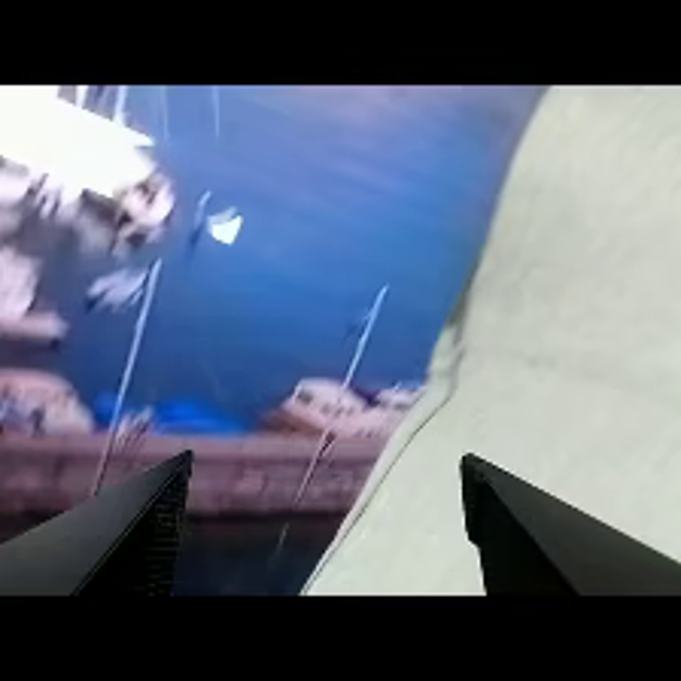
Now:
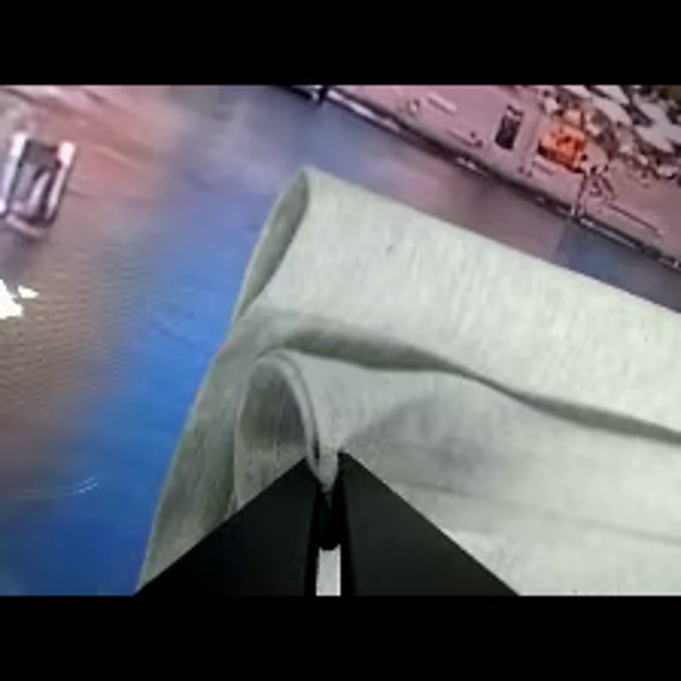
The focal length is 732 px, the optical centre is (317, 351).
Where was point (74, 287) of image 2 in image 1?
[358, 137]
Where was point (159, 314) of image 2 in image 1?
[411, 159]
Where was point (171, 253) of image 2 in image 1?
[424, 115]
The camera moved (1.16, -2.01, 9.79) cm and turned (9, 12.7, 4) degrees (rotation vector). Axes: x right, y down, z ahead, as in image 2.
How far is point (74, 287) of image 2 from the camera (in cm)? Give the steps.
Match in image 1: (358, 137)
Lens distortion: small
Corrected for the turn = (358, 137) rotated by (-9, -12.7, -4) degrees = (185, 259)
Disparity in x = 185 - 74 = 111 px
Pixels from centre = 185 - 317 = -132 px
Depth = (focal length × move right - pixels from centre × move ahead) / disparity = (732 × 1.16 - (-132) × 9.79) / 111 = (849.12 - (-1292.28)) / 111 = 2141.4 / 111 = 19.3 cm
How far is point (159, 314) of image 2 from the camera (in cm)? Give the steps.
Match in image 1: (411, 159)
Lens distortion: small
Corrected for the turn = (411, 159) rotated by (-9, -12.7, -4) degrees = (238, 278)
Disparity in x = 238 - 159 = 79 px
Pixels from centre = 238 - 317 = -79 px
Depth = (focal length × move right - pixels from centre × move ahead) / disparity = (732 × 1.16 - (-79) × 9.79) / 79 = (849.12 - (-773.41)) / 79 = 1622.53 / 79 = 20.5 cm
